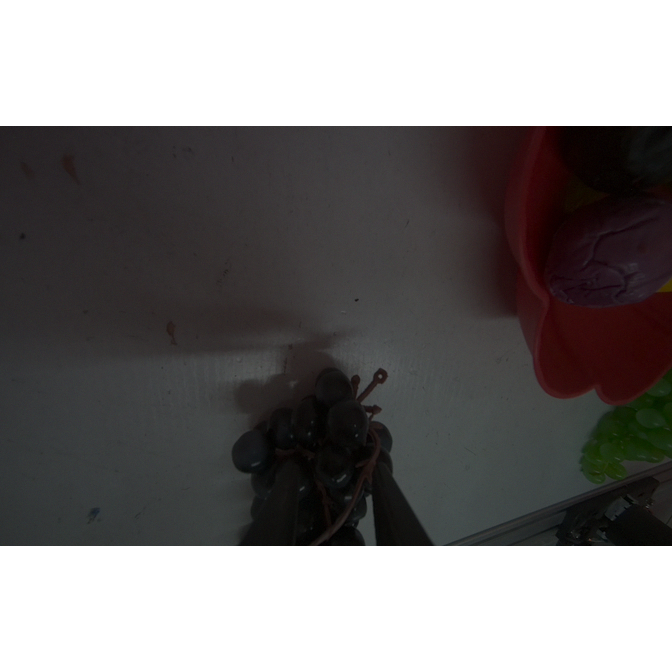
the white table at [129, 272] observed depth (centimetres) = 10.4
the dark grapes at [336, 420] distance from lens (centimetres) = 10.5
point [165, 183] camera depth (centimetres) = 9.8
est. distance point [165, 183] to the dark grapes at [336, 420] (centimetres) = 11.1
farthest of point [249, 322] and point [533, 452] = point [533, 452]
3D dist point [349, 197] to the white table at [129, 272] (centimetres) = 10.1
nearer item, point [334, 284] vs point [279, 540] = point [279, 540]
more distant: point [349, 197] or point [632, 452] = point [632, 452]
